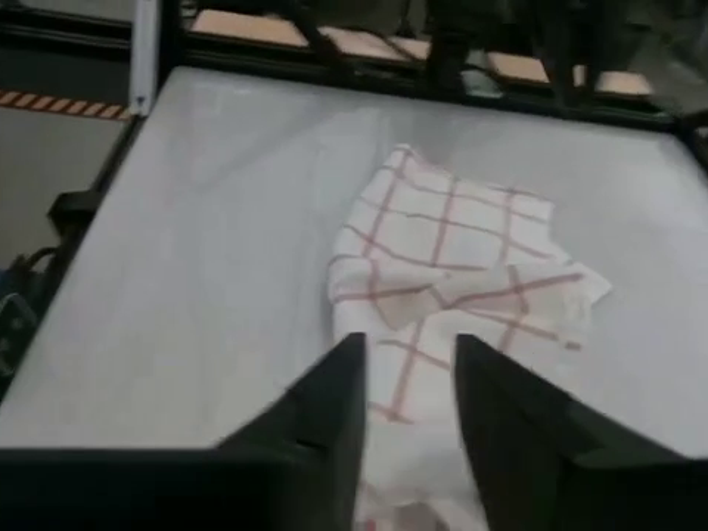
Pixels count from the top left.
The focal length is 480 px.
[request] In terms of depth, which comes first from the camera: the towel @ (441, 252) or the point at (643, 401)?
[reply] The point at (643, 401) is closer.
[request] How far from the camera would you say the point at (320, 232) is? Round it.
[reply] The depth is 0.46 metres.
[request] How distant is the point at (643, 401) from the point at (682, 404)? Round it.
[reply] roughly 0.04 metres
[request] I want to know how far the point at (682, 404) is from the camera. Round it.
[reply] Somewhere near 0.39 metres.
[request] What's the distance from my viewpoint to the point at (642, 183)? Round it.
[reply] Approximately 0.60 metres.
